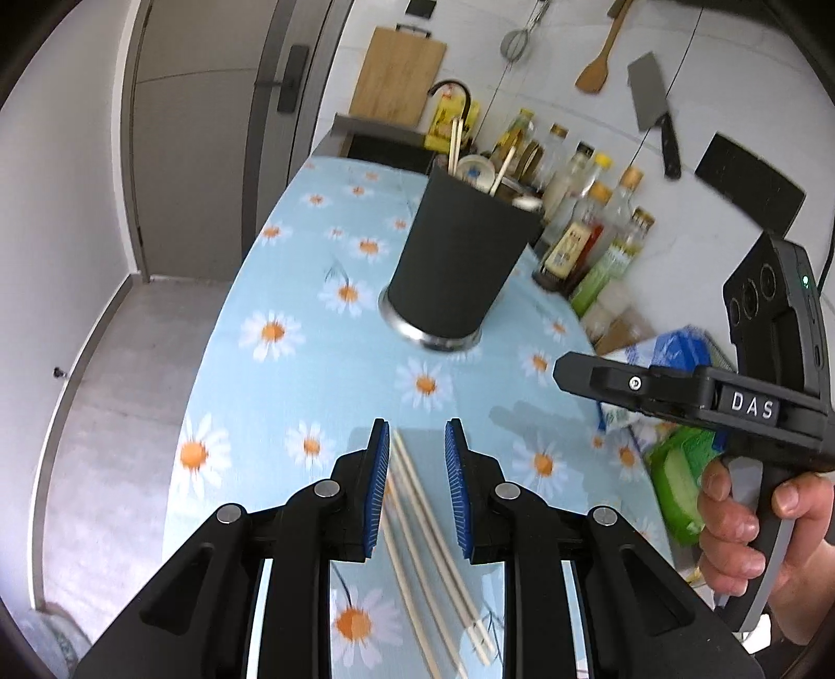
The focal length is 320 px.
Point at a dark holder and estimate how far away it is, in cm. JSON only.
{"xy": [465, 244], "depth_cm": 24.7}
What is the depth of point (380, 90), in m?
0.850
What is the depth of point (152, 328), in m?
1.127
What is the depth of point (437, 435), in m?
0.260
